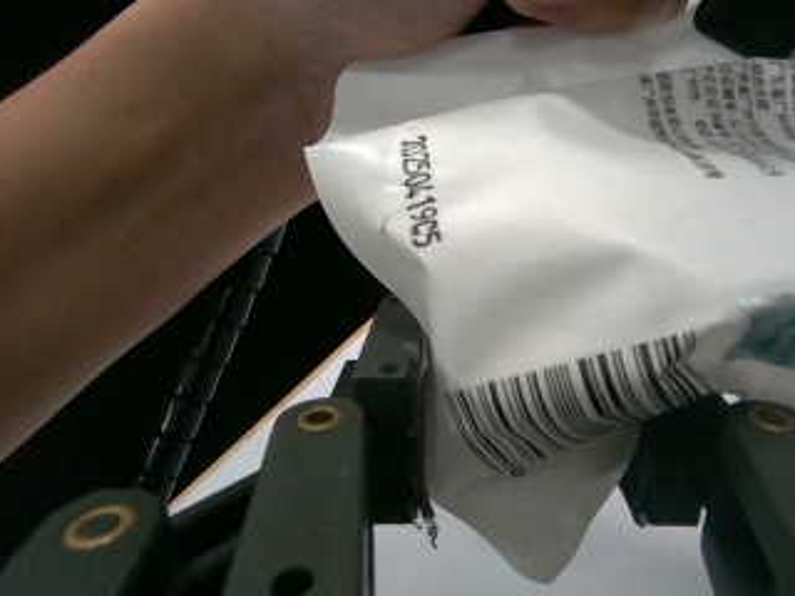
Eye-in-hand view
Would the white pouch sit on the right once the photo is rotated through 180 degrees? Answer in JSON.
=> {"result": "no"}
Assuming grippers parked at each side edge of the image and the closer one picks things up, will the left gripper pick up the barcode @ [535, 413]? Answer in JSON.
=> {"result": "no"}
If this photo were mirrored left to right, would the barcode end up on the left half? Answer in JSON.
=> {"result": "yes"}
